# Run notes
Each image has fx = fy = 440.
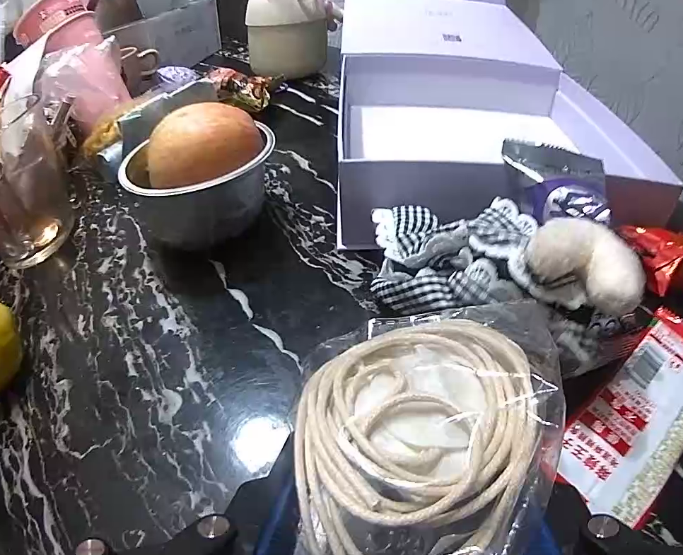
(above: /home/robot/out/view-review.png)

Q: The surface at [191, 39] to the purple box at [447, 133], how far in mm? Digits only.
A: 452
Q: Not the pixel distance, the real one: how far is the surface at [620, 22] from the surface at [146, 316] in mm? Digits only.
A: 703
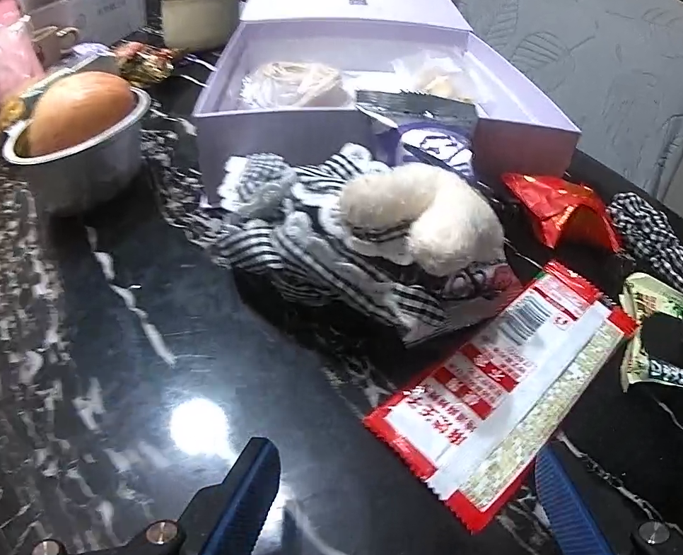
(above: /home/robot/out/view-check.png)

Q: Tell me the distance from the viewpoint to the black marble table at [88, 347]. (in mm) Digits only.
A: 175
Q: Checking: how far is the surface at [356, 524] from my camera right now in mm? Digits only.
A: 130
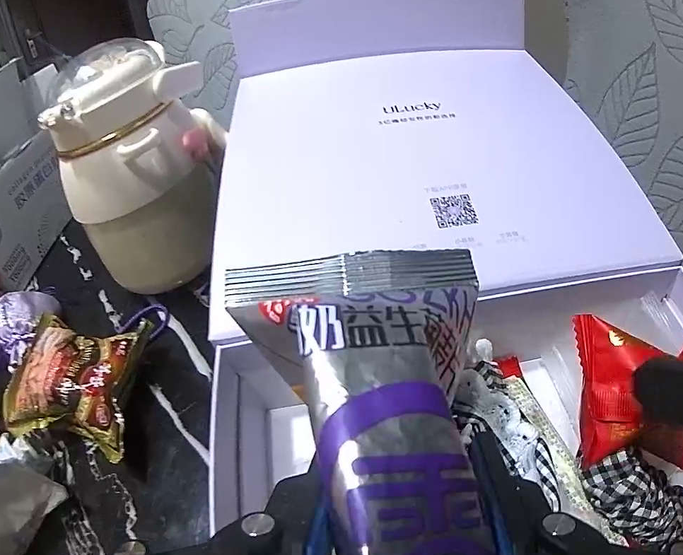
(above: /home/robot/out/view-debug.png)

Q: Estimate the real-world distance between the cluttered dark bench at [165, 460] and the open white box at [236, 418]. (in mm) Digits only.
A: 72
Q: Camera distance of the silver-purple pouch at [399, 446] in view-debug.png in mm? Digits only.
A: 75
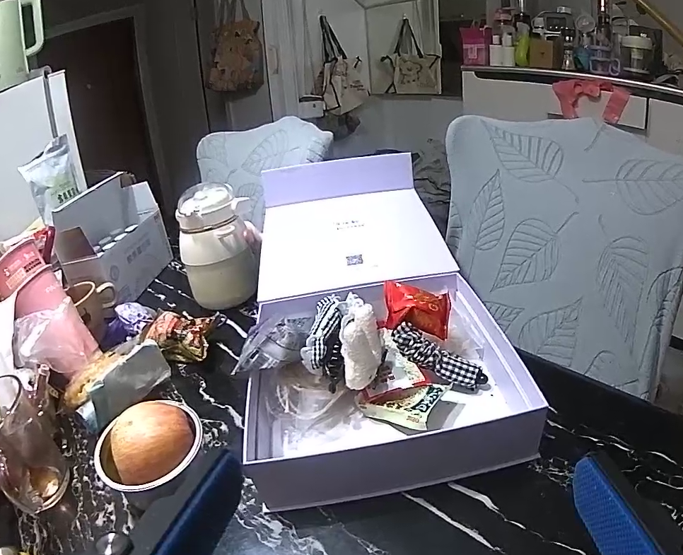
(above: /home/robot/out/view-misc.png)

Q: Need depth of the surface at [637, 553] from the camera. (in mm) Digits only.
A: 59
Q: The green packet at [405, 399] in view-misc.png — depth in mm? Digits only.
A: 356
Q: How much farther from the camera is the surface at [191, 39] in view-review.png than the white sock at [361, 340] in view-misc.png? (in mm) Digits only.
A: 218
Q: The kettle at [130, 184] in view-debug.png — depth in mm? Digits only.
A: 218
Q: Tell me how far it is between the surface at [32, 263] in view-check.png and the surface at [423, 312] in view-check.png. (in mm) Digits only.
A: 226
